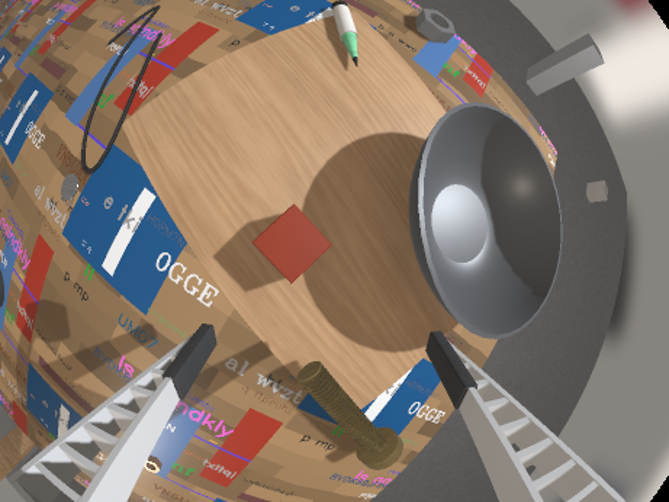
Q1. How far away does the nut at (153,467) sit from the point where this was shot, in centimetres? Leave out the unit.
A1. 13.1

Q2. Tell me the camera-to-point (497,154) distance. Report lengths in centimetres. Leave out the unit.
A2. 18.0

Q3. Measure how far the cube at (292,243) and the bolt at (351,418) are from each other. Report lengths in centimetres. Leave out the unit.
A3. 12.7

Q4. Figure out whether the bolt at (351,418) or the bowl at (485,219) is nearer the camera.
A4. bolt

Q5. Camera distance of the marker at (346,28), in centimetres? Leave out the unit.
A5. 16.1

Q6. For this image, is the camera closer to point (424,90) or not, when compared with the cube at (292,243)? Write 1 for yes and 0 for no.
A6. 0

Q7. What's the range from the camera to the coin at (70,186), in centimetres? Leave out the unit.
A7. 12.0

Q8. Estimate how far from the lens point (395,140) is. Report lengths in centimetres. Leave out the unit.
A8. 18.6

